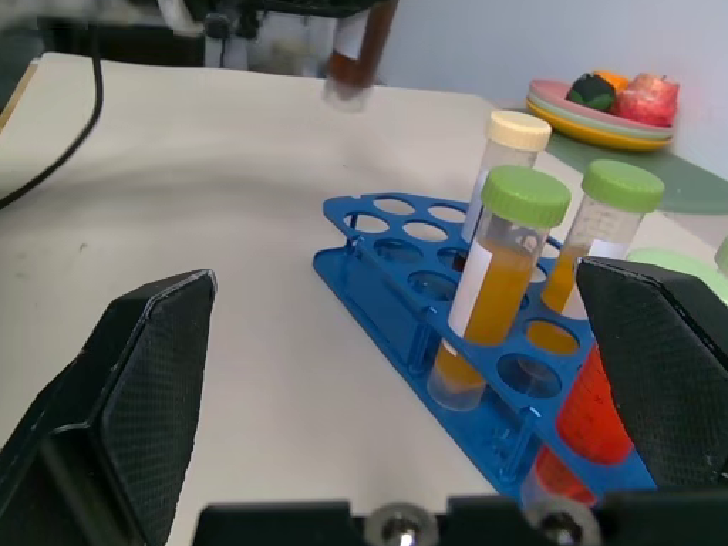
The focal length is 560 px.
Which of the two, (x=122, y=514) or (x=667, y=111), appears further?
(x=667, y=111)

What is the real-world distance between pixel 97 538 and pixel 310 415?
19.7 centimetres

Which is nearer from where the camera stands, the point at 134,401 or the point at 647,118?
the point at 134,401

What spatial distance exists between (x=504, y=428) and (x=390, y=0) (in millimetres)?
214

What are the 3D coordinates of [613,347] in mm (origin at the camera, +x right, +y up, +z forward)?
(41, -12, 92)

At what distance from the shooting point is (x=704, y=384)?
0.224 ft

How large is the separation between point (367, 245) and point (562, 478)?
0.151 metres

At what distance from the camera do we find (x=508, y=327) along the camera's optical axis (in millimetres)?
250

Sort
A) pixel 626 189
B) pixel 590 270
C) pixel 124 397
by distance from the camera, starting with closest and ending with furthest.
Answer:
pixel 124 397
pixel 590 270
pixel 626 189

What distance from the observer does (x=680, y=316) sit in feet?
0.241

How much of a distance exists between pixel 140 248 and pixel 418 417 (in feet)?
0.661

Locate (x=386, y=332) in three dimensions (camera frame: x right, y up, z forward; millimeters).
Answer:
(12, -31, 295)

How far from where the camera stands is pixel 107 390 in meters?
0.062

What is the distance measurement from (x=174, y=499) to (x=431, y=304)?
0.202 m

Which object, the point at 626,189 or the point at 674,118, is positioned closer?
the point at 626,189

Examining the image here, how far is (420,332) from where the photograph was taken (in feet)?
0.888

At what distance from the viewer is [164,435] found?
7.4cm

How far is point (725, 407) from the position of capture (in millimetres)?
65

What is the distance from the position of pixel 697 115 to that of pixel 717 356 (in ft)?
2.626

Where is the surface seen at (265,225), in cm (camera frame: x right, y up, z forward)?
(-6.9, 3.4, 39.6)

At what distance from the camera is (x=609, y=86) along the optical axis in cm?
73.1

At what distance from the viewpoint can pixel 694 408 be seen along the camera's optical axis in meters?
0.070

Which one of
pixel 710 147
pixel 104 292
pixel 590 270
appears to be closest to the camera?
pixel 590 270
